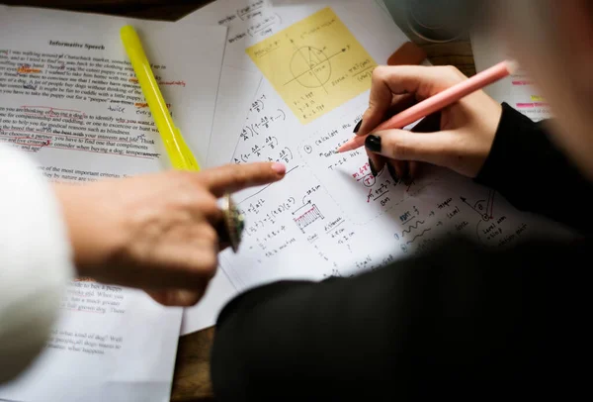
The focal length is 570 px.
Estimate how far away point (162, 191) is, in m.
0.350
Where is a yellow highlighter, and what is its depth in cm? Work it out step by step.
Position in the image: (157, 103)
Edge pixels: (124, 27), (187, 169)
Apparent span = √((187 − 124)² + (169 − 27)²) = 155 px
Real span ≈ 12.1 cm
Depth = focal length × real span / apparent span = 570 × 12.1 / 155 = 44.5 cm
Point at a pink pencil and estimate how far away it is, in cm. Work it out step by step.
Position in the image: (437, 102)
Edge pixels: (338, 151), (514, 64)
Apparent span = √((514 − 338)² + (151 − 64)²) = 196 px
Real span ≈ 14.0 cm
Depth = focal length × real span / apparent span = 570 × 14.0 / 196 = 40.7 cm
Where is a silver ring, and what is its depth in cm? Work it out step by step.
Position in the image: (232, 222)
Edge pixels: (227, 193), (236, 251)
Apparent span = √((236 − 227)² + (251 − 193)²) = 59 px
Real span ≈ 3.8 cm
Depth = focal length × real span / apparent span = 570 × 3.8 / 59 = 36.7 cm
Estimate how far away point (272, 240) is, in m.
0.426
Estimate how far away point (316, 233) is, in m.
0.428
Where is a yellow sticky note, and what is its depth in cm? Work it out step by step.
Position in the image: (314, 64)
Edge pixels: (247, 53), (372, 72)
Apparent span = √((372 − 247)² + (72 − 53)²) = 126 px
Real span ≈ 10.4 cm
Depth = focal length × real span / apparent span = 570 × 10.4 / 126 = 47.0 cm
